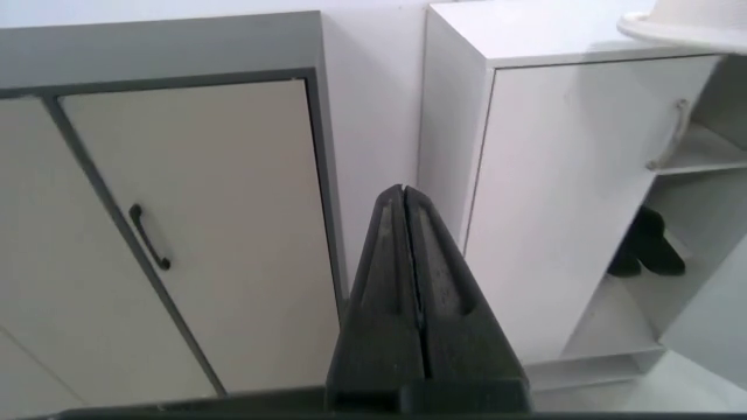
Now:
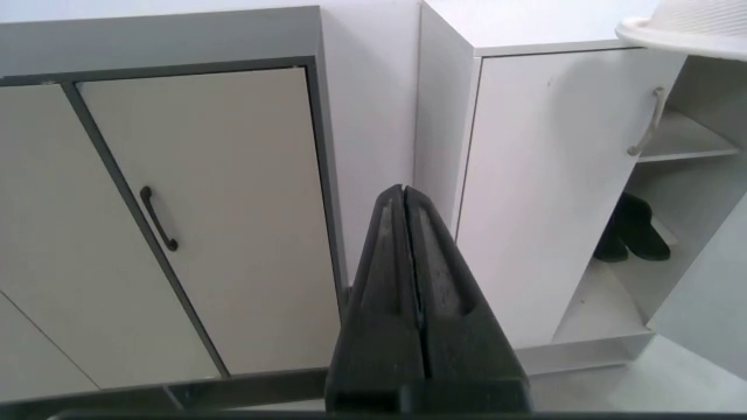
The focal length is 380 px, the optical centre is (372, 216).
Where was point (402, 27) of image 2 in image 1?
[406, 32]
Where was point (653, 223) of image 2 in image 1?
[666, 236]
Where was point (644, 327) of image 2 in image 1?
[656, 342]
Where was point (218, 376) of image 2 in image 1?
[214, 394]
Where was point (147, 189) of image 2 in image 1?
[137, 207]
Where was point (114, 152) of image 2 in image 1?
[101, 168]
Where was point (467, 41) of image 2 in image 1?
[479, 51]
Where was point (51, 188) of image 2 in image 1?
[34, 206]
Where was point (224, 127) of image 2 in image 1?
[218, 142]
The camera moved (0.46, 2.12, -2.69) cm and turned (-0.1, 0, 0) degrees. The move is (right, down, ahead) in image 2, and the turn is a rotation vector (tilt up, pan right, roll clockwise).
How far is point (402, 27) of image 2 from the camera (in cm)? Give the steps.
Match in image 1: (406, 32)
Lens distortion: small
With the camera's turn undone = (406, 32) rotated by (0.1, 0, 0) degrees = (406, 31)
Parallax in x = 406 − 402 = 4 px, too small to triangulate
Depth ≈ 59.2 cm
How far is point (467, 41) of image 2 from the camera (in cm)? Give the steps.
Match in image 1: (479, 51)
Lens distortion: small
With the camera's turn undone = (479, 51) rotated by (0.1, 0, 0) degrees = (479, 50)
Parallax in x = 479 − 467 = 12 px
Pixels from centre = 479 − 372 = 107 px
Depth = (focal length × move right − pixels from centre × move ahead) ÷ parallax = (380 × 0.46 − 107 × (-2.69)) ÷ 12 = (174.8 − (-287.83)) ÷ 12 = 462.63 ÷ 12 = 38.6 cm
